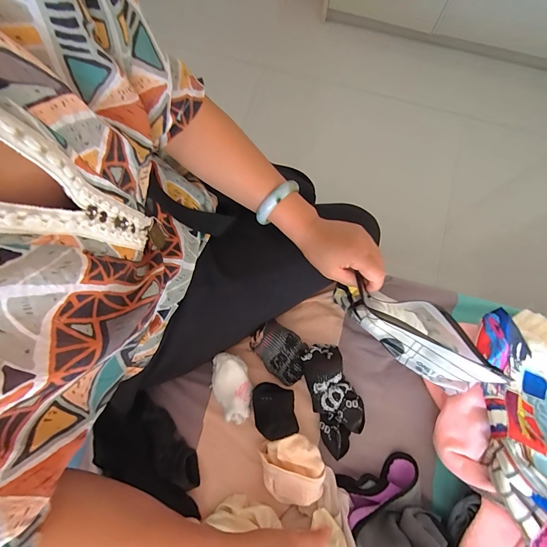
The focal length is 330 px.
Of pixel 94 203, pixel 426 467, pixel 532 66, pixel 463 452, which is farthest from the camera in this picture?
pixel 532 66

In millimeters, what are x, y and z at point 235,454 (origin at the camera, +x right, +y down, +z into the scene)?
(-57, 268, 486)

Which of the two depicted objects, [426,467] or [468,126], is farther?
[468,126]

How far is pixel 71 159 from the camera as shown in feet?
0.75

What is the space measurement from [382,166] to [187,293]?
1697mm

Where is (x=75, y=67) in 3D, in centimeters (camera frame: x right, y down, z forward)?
(-14.2, -14.8, 23.5)

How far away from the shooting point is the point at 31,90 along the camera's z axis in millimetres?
200

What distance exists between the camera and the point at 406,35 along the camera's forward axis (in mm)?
1308

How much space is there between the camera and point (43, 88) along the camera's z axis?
20.5cm

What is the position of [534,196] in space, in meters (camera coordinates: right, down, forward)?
(1.232, -0.362, 1.549)

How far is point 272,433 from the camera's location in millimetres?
440

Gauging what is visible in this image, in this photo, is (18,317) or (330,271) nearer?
(18,317)

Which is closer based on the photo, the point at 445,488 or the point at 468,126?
the point at 445,488

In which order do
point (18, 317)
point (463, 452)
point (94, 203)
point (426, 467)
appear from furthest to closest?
point (426, 467), point (463, 452), point (94, 203), point (18, 317)

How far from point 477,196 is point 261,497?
1.79 metres

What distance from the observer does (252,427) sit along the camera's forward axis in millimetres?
501

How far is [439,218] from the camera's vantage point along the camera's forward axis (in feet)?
6.38

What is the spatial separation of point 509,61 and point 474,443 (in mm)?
1501

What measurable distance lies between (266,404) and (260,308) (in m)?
0.13

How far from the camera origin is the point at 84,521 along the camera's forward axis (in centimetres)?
33.1

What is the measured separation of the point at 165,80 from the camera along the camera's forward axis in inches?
12.77

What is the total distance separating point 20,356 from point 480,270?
2282 millimetres

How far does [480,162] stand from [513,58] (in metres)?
0.40
